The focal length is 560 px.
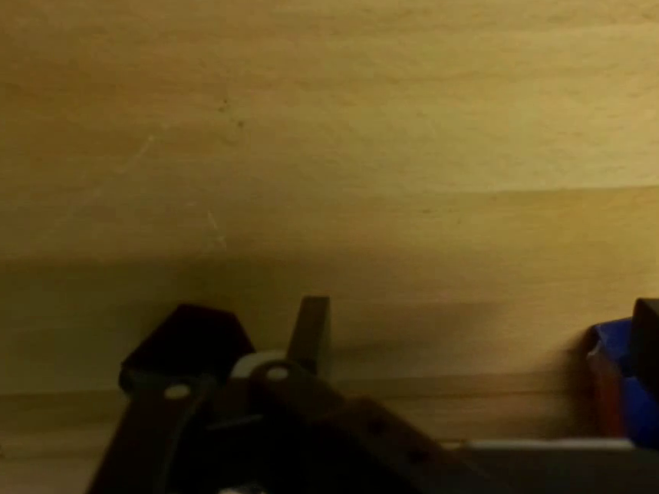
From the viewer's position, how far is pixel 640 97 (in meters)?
0.181

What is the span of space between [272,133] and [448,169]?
0.063m

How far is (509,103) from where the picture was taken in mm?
185

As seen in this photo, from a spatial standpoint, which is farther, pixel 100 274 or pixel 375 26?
pixel 100 274

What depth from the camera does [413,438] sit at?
88mm

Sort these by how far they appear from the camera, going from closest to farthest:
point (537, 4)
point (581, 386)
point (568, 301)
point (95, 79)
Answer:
point (537, 4)
point (95, 79)
point (568, 301)
point (581, 386)

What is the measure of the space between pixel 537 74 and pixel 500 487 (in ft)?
0.476

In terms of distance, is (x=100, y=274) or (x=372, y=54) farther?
(x=100, y=274)

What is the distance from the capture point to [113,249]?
8.81 inches

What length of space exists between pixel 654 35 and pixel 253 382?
0.161m

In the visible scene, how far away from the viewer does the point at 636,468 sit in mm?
87

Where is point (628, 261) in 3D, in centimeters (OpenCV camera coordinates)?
(12.0, 0.6, 21.8)

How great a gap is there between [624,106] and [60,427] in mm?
281

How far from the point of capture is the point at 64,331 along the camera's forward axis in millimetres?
247

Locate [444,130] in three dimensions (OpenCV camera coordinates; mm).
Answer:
(40, -40, 191)

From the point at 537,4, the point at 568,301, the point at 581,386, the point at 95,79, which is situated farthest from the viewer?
the point at 581,386

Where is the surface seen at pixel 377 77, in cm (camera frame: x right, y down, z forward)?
(1.6, -5.6, 18.3)

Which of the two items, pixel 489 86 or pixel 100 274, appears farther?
pixel 100 274

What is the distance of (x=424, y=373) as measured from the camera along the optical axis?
0.254 meters

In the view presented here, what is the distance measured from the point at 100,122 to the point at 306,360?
0.121 m

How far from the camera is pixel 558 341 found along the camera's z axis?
24.1cm

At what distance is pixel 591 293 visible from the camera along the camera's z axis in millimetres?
227

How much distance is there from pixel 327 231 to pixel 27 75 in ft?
0.364
